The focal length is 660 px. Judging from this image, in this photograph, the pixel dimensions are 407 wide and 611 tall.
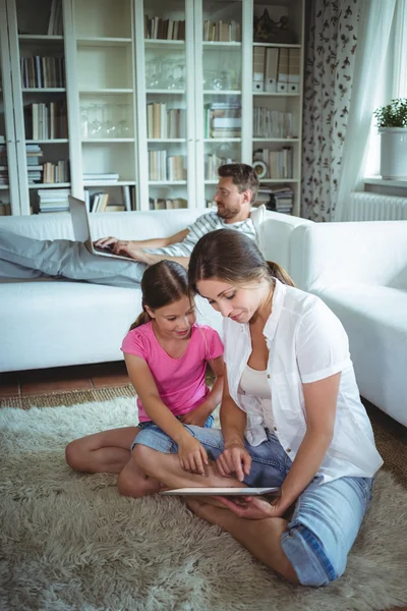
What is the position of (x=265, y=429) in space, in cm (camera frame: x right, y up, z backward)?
(15, -31, -163)

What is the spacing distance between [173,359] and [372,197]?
2.53 m

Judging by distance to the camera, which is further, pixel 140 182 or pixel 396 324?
pixel 140 182

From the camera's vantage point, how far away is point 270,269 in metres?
1.55

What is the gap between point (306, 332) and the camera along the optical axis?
1.39 meters

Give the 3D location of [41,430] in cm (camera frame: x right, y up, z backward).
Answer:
(-54, -41, -219)

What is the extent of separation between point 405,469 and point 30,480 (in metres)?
1.06

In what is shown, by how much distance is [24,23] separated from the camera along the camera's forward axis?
4.21 metres

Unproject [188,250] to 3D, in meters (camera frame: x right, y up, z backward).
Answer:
(-0.07, 0.26, -3.08)

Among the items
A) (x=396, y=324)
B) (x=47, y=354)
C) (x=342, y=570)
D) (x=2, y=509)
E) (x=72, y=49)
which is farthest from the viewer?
(x=72, y=49)

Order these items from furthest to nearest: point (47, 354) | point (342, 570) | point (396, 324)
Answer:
point (47, 354) → point (396, 324) → point (342, 570)

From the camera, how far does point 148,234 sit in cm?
335

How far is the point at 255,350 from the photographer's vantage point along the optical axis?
1548mm

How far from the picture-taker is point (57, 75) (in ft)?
14.2

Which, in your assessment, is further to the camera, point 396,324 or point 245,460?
point 396,324

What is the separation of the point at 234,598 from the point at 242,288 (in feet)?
2.03

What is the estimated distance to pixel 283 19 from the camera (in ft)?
15.4

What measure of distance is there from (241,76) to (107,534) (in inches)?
148

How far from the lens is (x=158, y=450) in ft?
5.34

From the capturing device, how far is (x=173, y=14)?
14.6ft

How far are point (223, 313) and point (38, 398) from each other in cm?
140

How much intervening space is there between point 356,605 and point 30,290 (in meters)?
1.86

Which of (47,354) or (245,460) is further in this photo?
(47,354)
